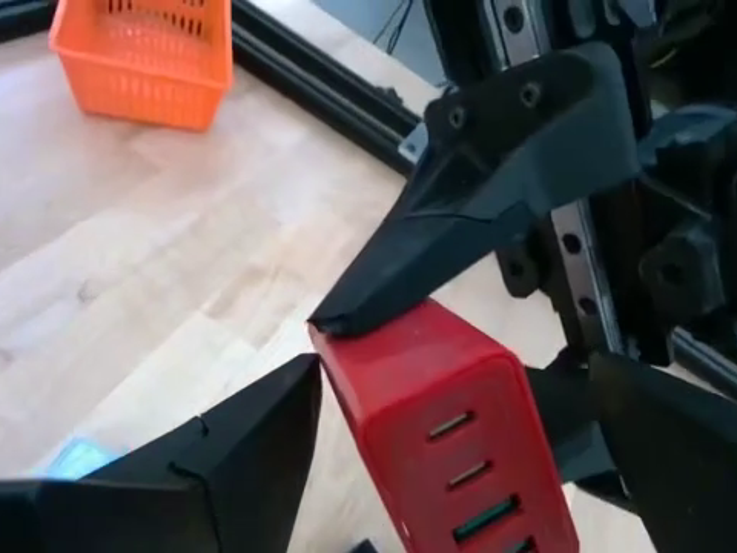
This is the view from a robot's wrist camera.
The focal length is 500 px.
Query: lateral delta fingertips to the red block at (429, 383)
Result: left 0.7 centimetres
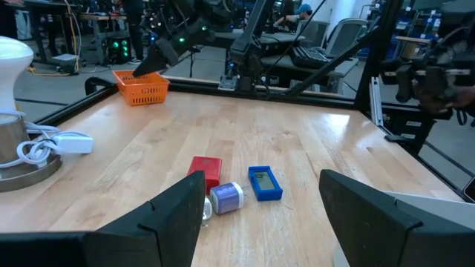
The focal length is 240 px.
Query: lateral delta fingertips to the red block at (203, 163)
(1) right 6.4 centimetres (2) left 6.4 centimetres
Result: (2)
